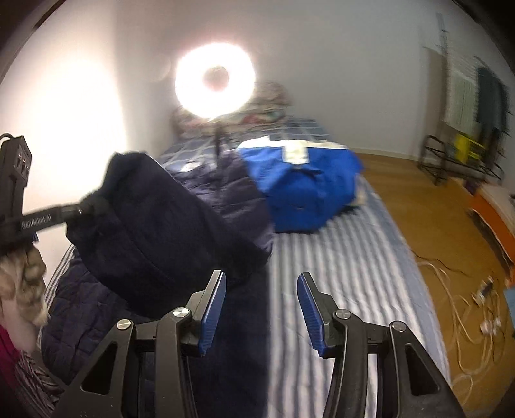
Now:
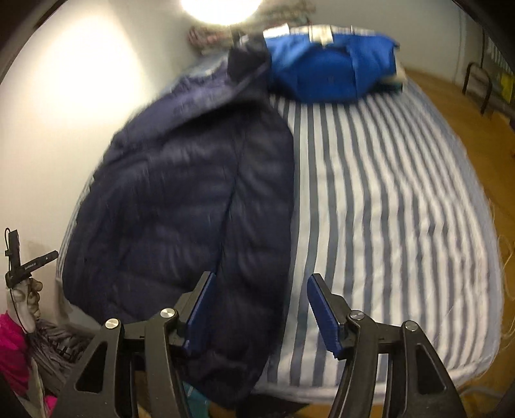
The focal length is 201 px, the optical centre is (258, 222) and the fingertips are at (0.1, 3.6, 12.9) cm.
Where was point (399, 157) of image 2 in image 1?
[351, 279]
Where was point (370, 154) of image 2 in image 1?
[327, 282]
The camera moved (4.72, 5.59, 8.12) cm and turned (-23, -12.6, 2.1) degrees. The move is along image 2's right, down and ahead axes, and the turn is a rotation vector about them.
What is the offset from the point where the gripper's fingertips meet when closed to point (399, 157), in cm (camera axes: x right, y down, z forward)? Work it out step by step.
In image 1: (351, 279)
Lens distortion: too large to triangulate
Depth ≈ 20.8 cm
Right of the camera ≈ 18.8 cm
Down from the camera ≈ -8.7 cm
Offset = (right, down, depth) − fingertips = (18.8, -8.7, 20.8) − (0.1, 3.6, 12.9) = (18.7, -12.3, 7.9) cm
Would the fingertips close on that exact spot? no
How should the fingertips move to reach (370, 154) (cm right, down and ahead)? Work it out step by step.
In image 1: (327, 282)
Lens distortion: too large to triangulate
Depth ≈ 22.4 cm
Right of the camera ≈ 14.8 cm
Down from the camera ≈ -8.9 cm
Offset = (right, down, depth) − fingertips = (14.8, -8.9, 22.4) − (0.1, 3.6, 12.9) = (14.7, -12.5, 9.5) cm
Would the fingertips close on that exact spot? no
